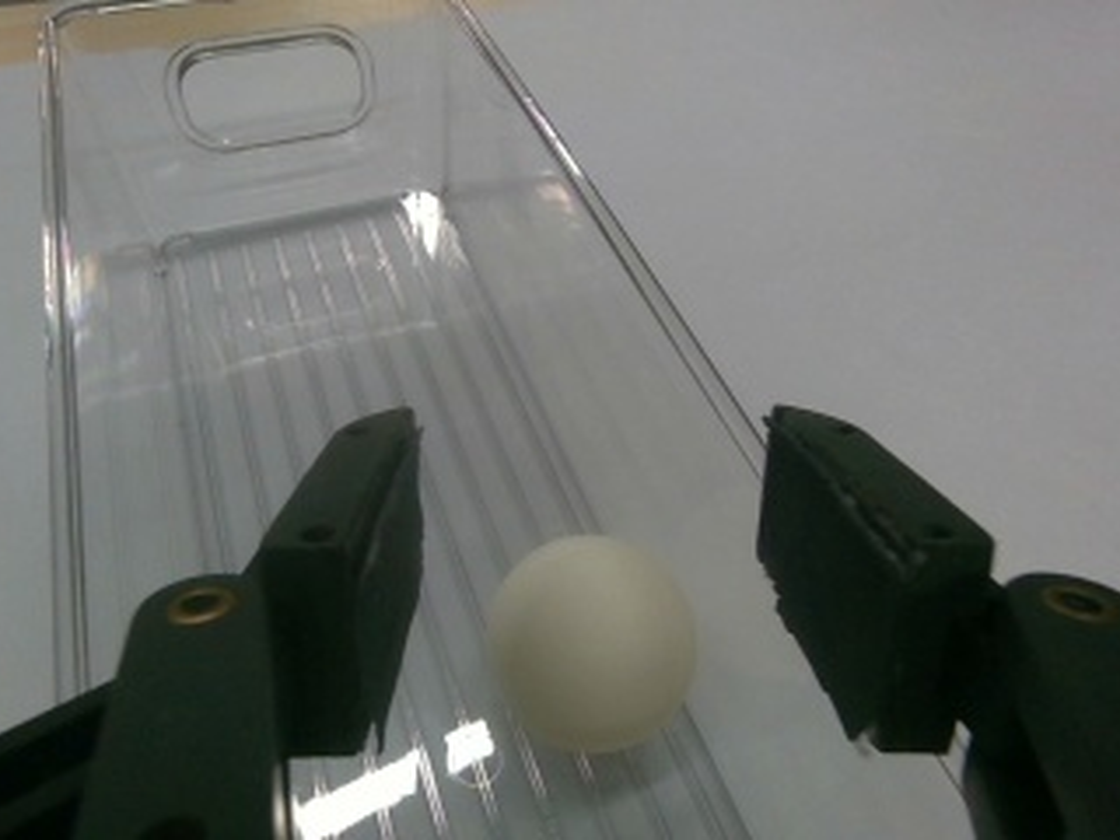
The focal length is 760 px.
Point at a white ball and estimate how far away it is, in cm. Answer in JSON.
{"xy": [593, 642], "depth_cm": 13.7}
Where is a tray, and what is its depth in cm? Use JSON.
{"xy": [341, 253], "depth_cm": 24.1}
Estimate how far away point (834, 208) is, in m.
0.27
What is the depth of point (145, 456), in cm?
19.6
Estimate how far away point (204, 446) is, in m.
0.20
